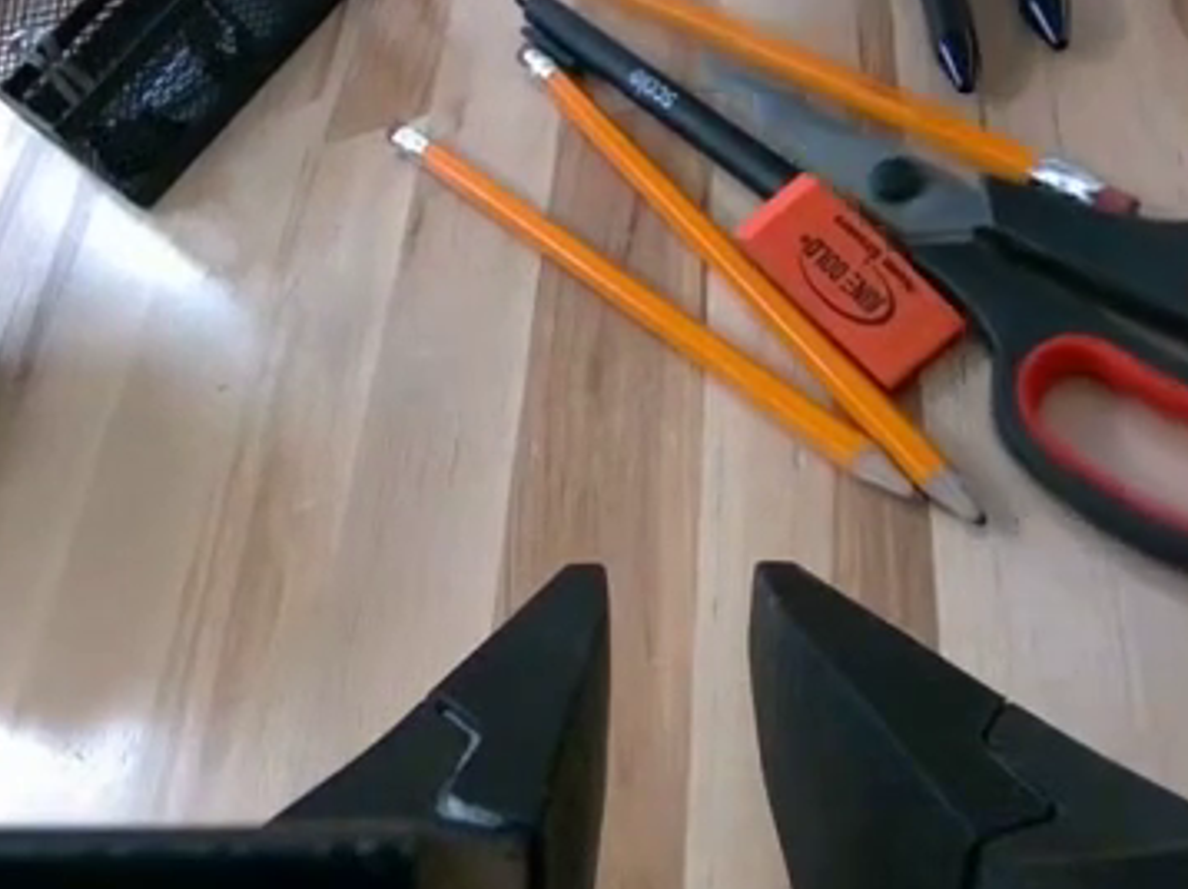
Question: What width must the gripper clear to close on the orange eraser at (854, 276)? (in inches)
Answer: That'd be about 0.8 in.

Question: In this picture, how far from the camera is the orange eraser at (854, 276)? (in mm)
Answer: About 214 mm from the camera.

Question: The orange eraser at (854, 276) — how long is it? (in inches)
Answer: I make the orange eraser at (854, 276) about 1.8 in.

